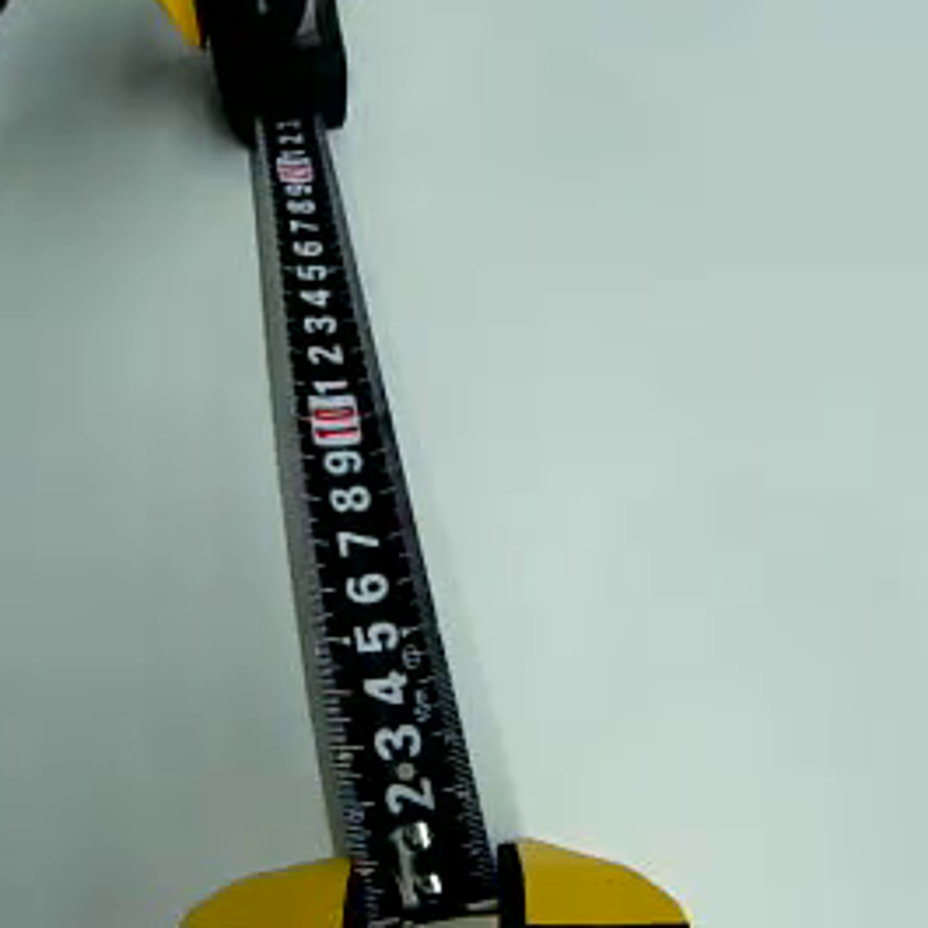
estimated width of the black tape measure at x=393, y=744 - 2.4 centimeters
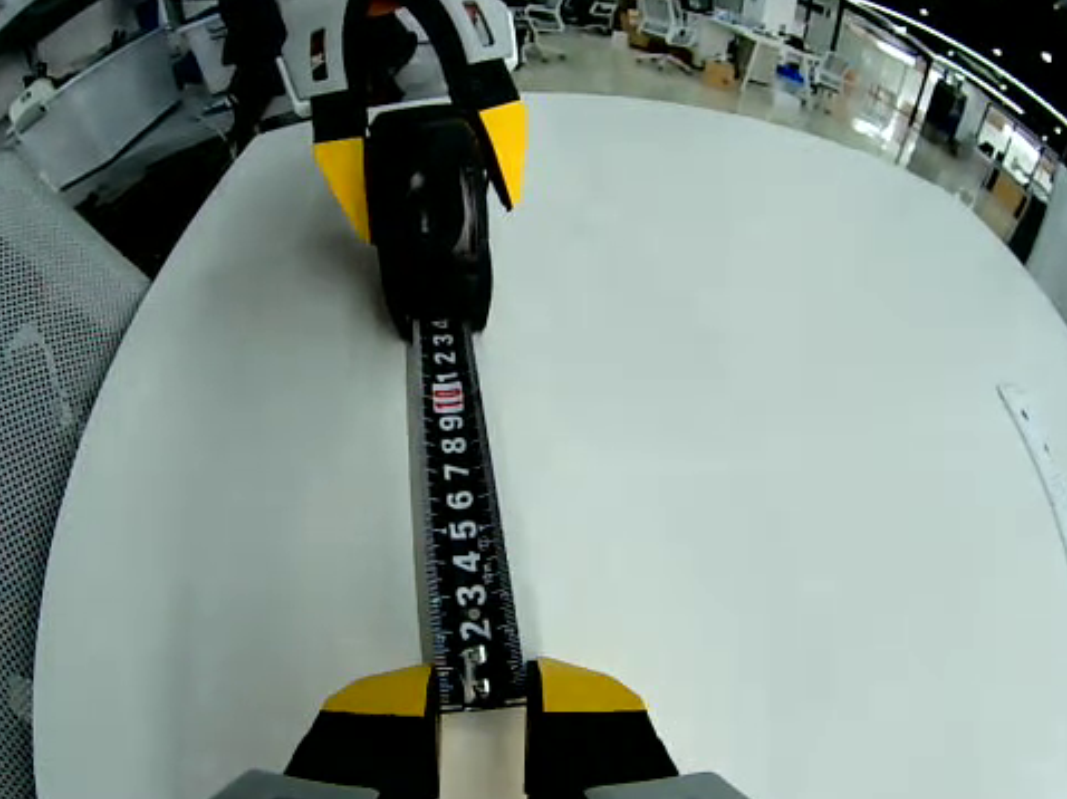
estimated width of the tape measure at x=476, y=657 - 2.4 centimeters
